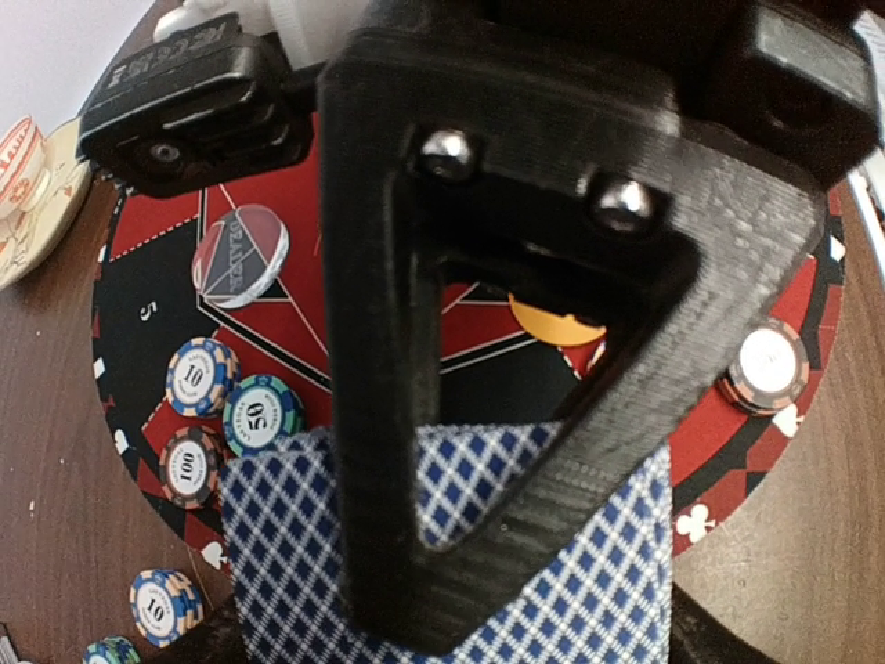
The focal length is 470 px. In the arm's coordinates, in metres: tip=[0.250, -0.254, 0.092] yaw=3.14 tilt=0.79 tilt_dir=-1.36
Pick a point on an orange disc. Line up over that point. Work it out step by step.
Orange disc: at (557, 331)
Spot straight below the gripper: (459, 587)
Offset right in the image ≈ 0.025 m
Offset up in the image ≈ 0.087 m
Image right, in the arm's axes = (cos(yaw), sin(yaw)) = (cos(3.14), sin(3.14)) = (-1.000, 0.002)
Image up, in the arm's axes = (-sin(yaw), cos(yaw)) = (-0.002, -1.000)
Move = offset right × image right + offset up × image up = 0.025 × (-1.000, 0.002) + 0.087 × (-0.002, -1.000) = (-0.025, -0.087) m
New position = tip + move = (0.250, -0.254) + (-0.025, -0.087) = (0.225, -0.341) m
Distance to move = √((-0.025)² + (-0.087)²) = 0.091 m
Lined up already (within 0.02 m)? 0.091 ≥ 0.02, so no
